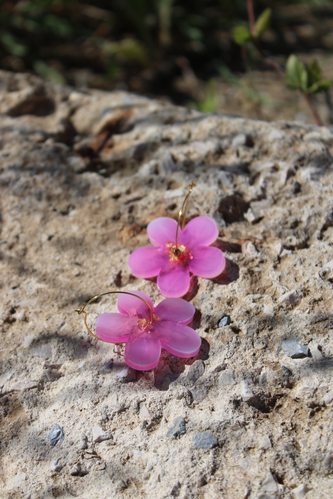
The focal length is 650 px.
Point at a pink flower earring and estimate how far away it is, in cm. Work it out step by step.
Position in the image: (147, 328)
Endpoints: (75, 311), (200, 337)
Apparent size = √((200 − 75)² + (337 − 311)²) = 128 px
Actual size ≈ 4.2 cm
Distance from the camera = focal length × actual size ÷ apparent size = 650 × 4.2 ÷ 128 = 21.3 cm
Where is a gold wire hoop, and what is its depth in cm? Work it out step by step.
Position in the image: (111, 293)
Endpoints: (79, 315), (145, 300)
Apparent size = √((145 − 79)² + (315 − 300)²) = 68 px
Actual size ≈ 2.3 cm
Distance from the camera = focal length × actual size ÷ apparent size = 650 × 2.3 ÷ 68 = 22.0 cm
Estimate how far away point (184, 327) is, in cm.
21.2
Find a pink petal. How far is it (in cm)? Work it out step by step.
Position in the image: (178, 339)
Endpoints: (157, 327), (199, 349)
Apparent size = √((199 − 157)² + (349 − 327)²) = 47 px
Actual size ≈ 1.5 cm
Distance from the camera = focal length × actual size ÷ apparent size = 650 × 1.5 ÷ 47 = 20.7 cm
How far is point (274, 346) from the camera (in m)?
0.21
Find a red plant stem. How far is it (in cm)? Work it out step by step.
Position in the image: (313, 109)
Endpoints: (304, 91), (321, 126)
Apparent size = √((321 − 304)² + (126 − 91)²) = 39 px
Actual size ≈ 1.8 cm
Distance from the camera = focal length × actual size ÷ apparent size = 650 × 1.8 ÷ 39 = 30.0 cm
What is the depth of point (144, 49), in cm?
43.6
